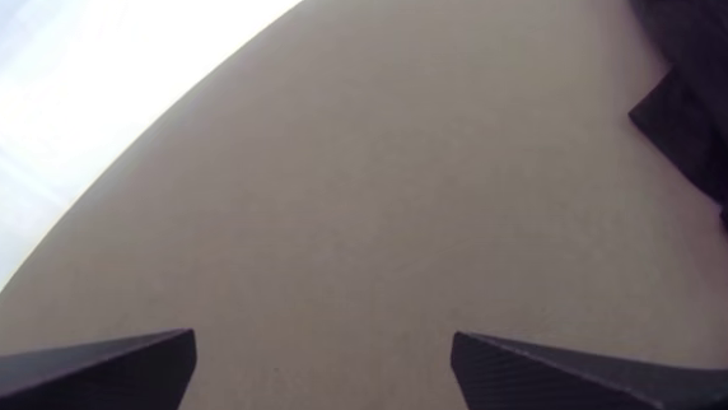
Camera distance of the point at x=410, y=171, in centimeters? 29.1 centimeters.
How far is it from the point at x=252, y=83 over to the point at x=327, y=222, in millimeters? 155 millimeters.
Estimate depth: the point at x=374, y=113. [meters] 0.319 meters.
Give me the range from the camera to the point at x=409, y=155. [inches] 11.7 inches.
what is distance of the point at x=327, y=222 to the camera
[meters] 0.287 meters.
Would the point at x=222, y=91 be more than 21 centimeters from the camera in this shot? Yes.
